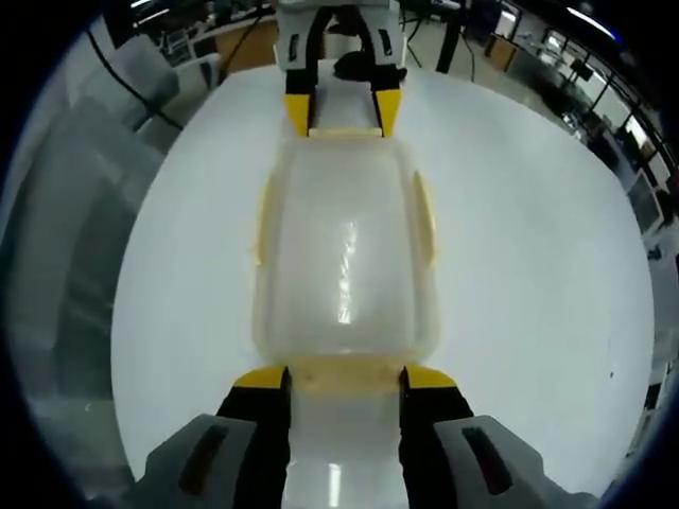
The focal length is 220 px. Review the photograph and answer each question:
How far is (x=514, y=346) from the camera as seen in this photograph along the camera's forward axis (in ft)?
0.405

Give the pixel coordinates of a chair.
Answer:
(65,212)

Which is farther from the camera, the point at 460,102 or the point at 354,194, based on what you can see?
the point at 460,102

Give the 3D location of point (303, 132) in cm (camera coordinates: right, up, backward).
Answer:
(-3.4, 11.0, -16.7)

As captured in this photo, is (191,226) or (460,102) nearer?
(191,226)

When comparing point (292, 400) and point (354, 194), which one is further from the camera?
point (354, 194)

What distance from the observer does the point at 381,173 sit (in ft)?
0.553

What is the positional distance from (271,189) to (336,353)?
0.422 feet

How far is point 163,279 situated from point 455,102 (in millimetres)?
387

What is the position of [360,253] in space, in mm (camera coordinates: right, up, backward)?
(11, 5, -145)

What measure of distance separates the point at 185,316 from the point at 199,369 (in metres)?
0.040

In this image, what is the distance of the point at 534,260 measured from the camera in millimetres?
146

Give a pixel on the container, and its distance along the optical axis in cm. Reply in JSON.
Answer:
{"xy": [344, 255], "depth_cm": 14.4}

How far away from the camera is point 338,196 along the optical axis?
0.160 m

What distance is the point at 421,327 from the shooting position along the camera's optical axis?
0.129m

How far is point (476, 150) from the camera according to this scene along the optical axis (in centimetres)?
18.7

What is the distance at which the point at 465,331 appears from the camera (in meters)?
0.129

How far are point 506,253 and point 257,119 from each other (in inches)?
10.90

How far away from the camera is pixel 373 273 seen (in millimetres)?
141
